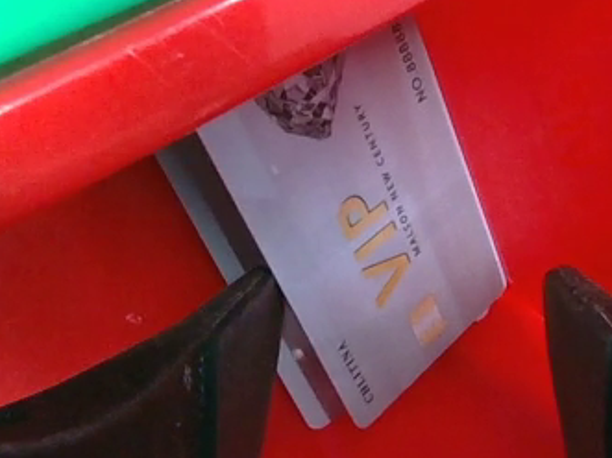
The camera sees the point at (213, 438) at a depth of 11 cm.
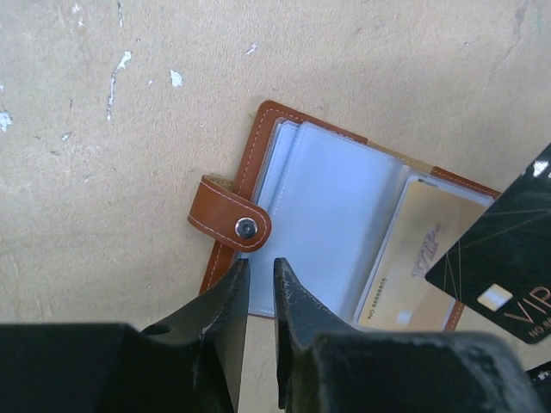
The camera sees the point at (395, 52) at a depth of 17 cm.
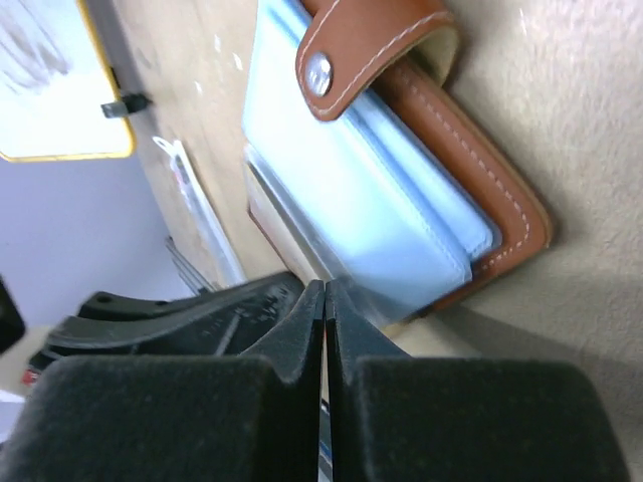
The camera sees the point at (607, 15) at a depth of 6 cm.
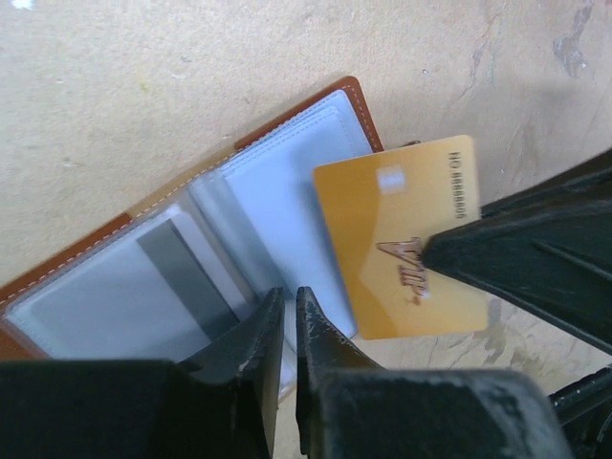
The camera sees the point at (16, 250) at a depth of 11 cm.
